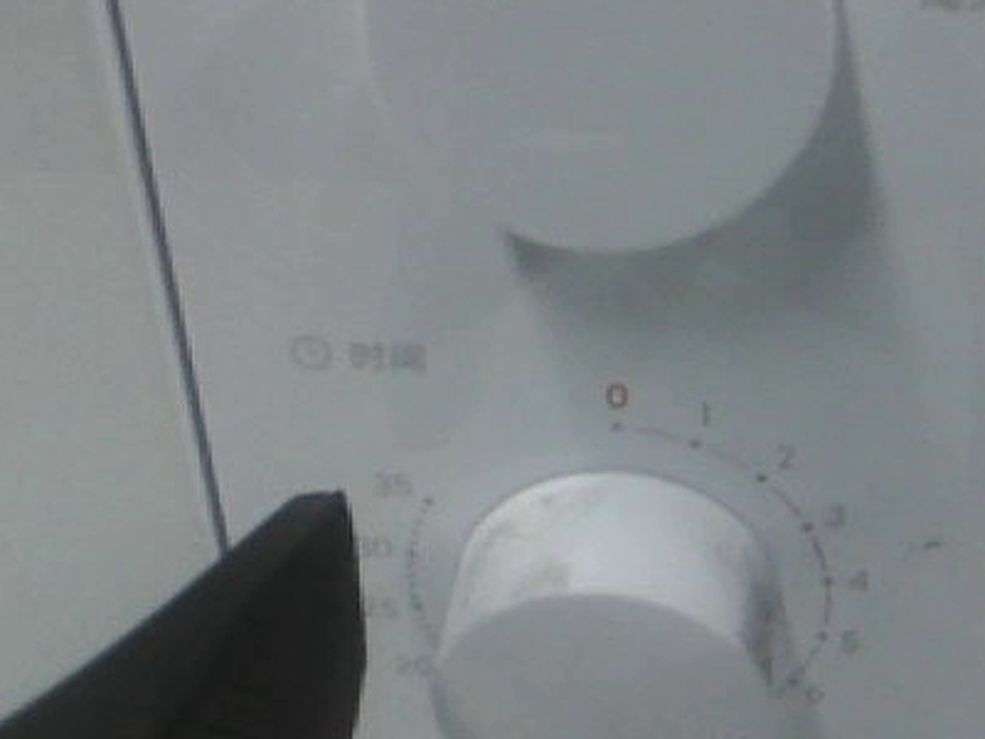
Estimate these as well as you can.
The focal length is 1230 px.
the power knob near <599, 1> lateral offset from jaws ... Left: 0.6 cm
